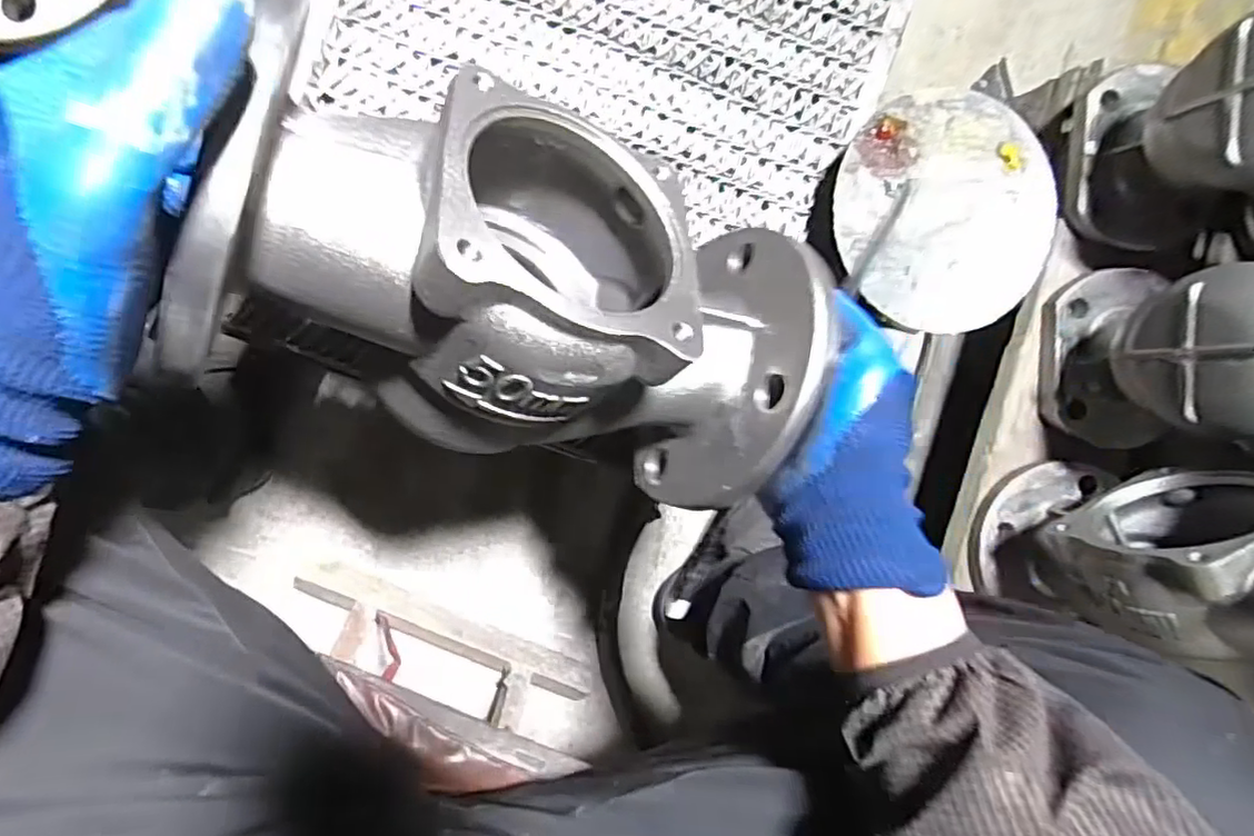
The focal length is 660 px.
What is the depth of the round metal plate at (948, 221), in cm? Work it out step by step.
Edge pixels: (945, 87), (945, 335)
True size: about 17.4 cm
Size in pixels = 335 - 87 = 248 px
Distance from the camera = focal length * true size / size in pixels = 660 * 17.4 / 248 = 46.3 cm
